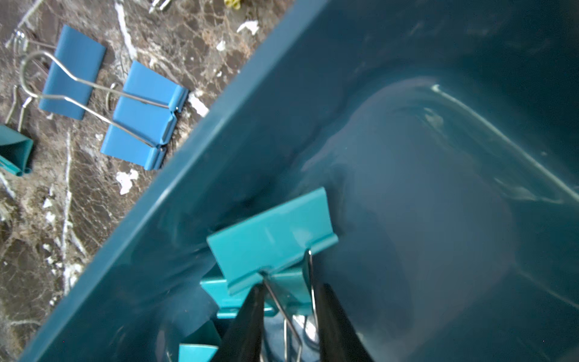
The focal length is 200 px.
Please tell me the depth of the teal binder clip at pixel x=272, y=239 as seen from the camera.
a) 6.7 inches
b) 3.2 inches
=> b
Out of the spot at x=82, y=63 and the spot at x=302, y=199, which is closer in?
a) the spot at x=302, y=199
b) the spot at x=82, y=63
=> a
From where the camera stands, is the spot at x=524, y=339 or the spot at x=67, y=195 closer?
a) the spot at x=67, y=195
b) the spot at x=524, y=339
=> b
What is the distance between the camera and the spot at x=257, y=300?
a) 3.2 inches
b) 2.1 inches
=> a
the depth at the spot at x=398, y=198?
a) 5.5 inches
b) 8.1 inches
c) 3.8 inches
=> c
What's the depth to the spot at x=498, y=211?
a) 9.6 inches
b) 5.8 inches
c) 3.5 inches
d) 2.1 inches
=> c
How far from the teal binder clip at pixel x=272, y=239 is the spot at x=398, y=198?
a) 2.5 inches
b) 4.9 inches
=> a
